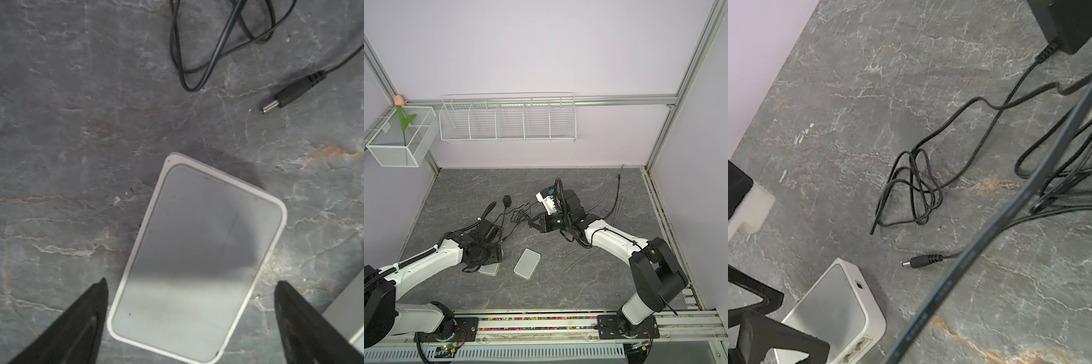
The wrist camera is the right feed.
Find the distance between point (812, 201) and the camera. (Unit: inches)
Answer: about 16.0 in
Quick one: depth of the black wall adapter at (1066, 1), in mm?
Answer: about 269 mm
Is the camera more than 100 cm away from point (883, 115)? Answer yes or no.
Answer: no
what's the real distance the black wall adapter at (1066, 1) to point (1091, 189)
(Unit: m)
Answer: about 0.110 m
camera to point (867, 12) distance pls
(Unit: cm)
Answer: about 48.2 cm
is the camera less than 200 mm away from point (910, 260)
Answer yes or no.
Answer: no
